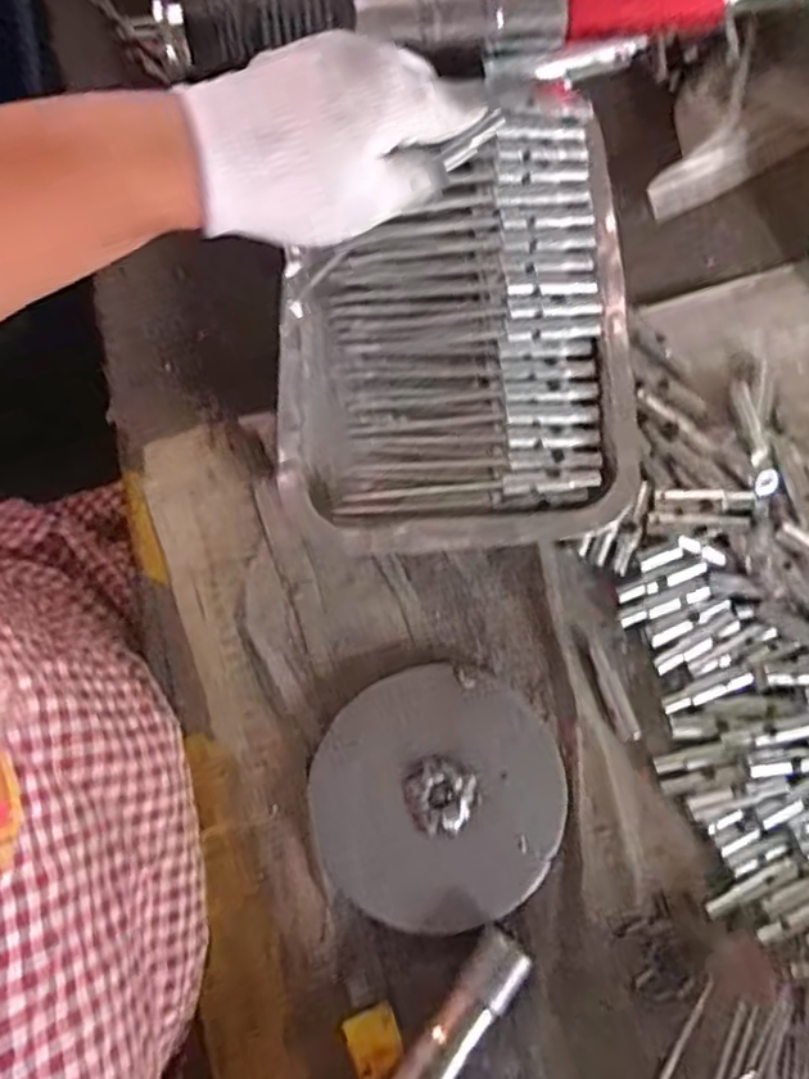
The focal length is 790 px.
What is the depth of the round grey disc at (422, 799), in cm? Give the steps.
Endpoints: (437, 662), (437, 935)
Actual span ~ 13.7 cm
Apparent span = 935 - 662 = 273 px
Distance = focal length * actual span / apparent span = 790 * 13.7 / 273 = 39.6 cm
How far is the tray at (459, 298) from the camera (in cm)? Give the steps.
Endpoints: (512, 91), (509, 546)
Actual span ~ 24.4 cm
Apparent span = sqrt((512 - 509)**2 + (546 - 91)**2) = 455 px
Distance = focal length * actual span / apparent span = 790 * 24.4 / 455 = 42.4 cm
